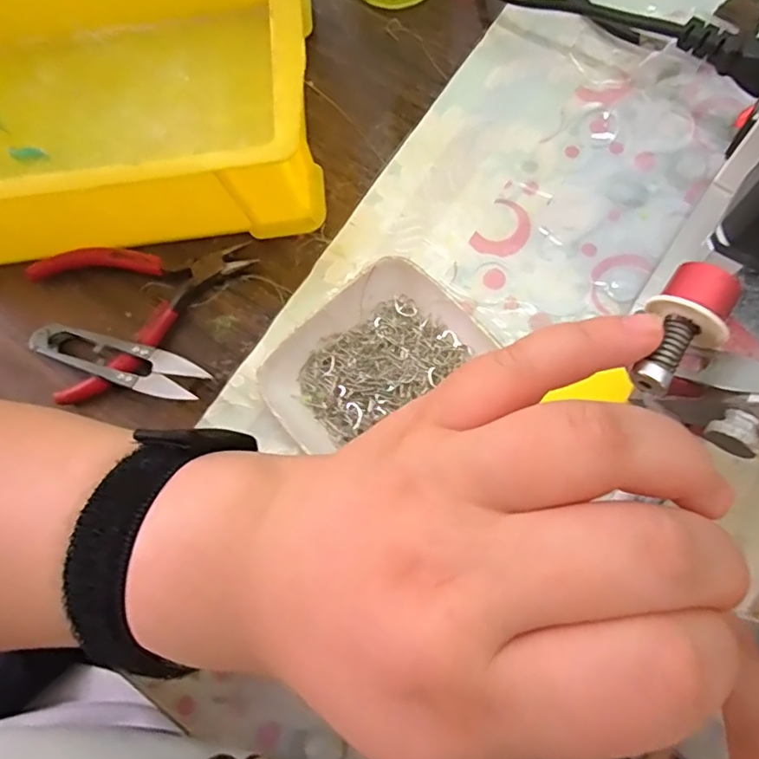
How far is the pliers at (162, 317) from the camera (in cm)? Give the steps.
Opposite edges: (24, 272), (246, 272)
True span parallel to the image plane: about 11.7 cm
Span in pixels = 246 - 24 = 222 px
Focal length: about 560 px
Depth = focal length * true span / span in pixels = 560 * 11.7 / 222 = 29.5 cm
